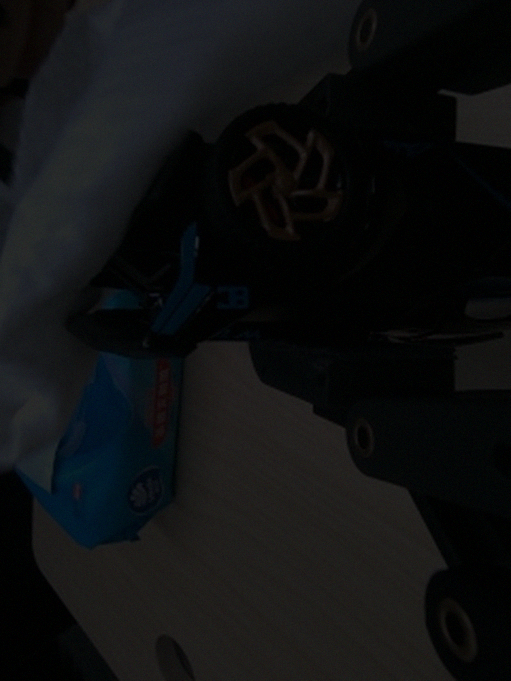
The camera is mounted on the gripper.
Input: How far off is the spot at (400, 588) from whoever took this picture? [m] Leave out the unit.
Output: 0.24
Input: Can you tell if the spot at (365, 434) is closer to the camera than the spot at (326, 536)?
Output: Yes
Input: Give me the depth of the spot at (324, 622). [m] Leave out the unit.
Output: 0.28
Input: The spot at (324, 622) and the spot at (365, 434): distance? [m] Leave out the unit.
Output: 0.25
